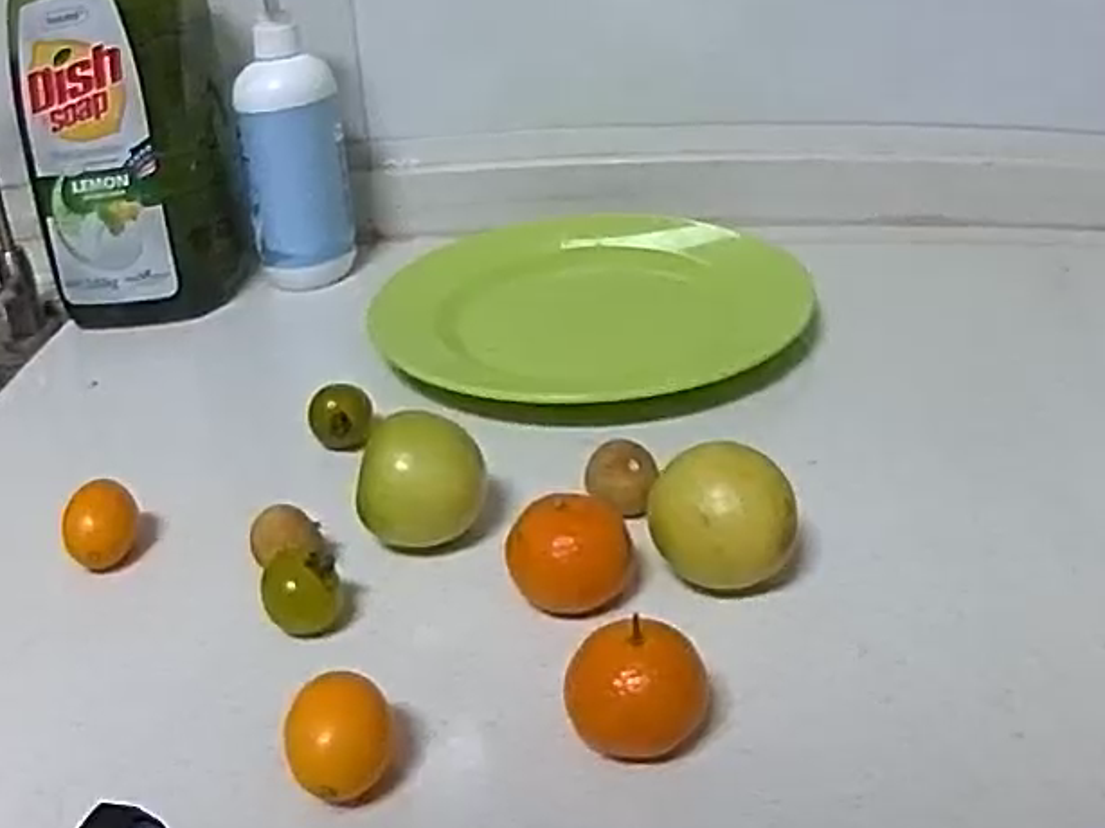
Tell me if the fruit @ (571, 553) would slide into a 2 centimeters opening without touching the sides. Reply YES or NO.

NO

Which is the closer of the two, the fruit @ (571, 553) or the bare green plate @ (592, 310)?

the fruit

How far does the bare green plate @ (592, 310) sit from the fruit @ (571, 553)? Give it in centimetres. Round it.

24 centimeters

